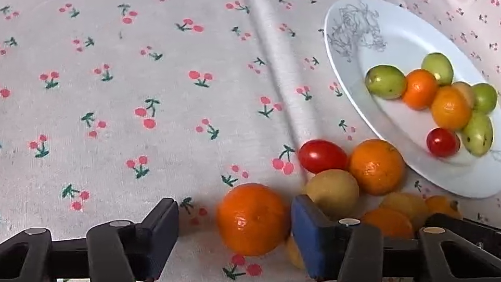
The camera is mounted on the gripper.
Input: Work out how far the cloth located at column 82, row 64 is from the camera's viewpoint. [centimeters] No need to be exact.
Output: 20 cm
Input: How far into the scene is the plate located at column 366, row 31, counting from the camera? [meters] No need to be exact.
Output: 0.32 m
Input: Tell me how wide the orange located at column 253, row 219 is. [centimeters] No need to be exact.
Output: 3 cm
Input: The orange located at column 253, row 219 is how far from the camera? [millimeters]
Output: 158 mm
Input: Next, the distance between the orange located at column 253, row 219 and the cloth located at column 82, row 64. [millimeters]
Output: 126 mm
